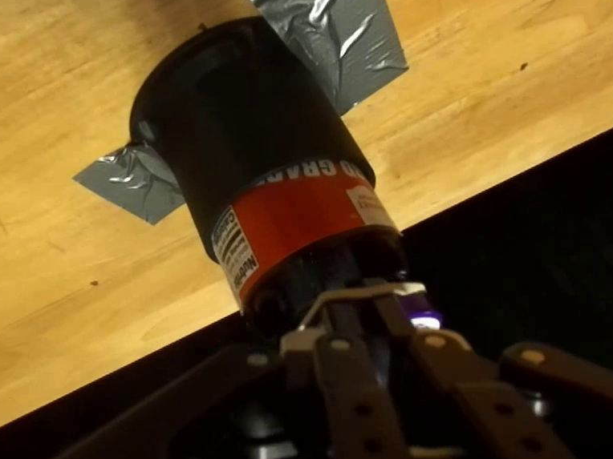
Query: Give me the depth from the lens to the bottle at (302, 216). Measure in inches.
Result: approximately 8.5 inches
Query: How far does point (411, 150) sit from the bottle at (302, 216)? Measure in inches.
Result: approximately 8.0 inches
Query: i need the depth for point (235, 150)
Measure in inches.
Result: approximately 9.1 inches
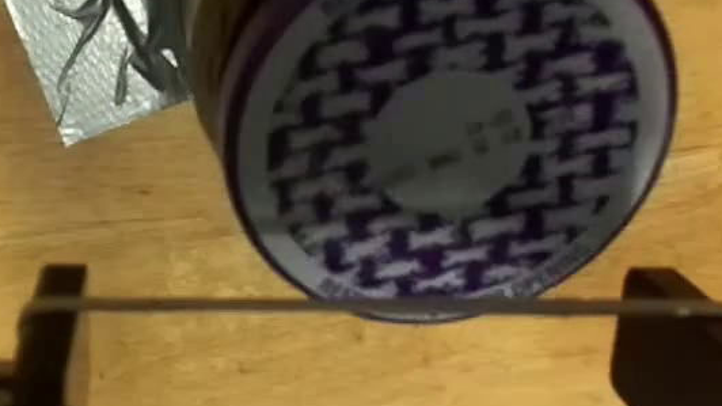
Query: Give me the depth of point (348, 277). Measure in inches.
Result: approximately 6.0 inches
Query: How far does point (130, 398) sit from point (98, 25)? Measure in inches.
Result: approximately 5.4 inches
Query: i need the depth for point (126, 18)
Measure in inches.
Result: approximately 10.3 inches
